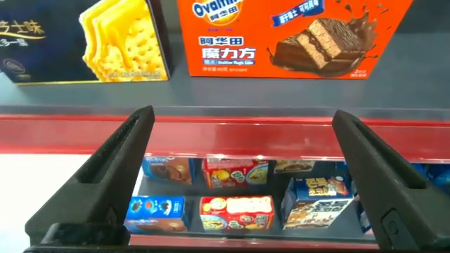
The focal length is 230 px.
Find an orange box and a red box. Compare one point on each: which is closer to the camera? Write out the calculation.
Orange box: at (291, 39), depth: about 18.4 cm
Red box: at (228, 213), depth: about 43.5 cm
Compare the depths: 18.4 < 43.5
Closer: orange box
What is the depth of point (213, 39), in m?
0.187
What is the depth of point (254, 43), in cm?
18.9
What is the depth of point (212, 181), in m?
0.529
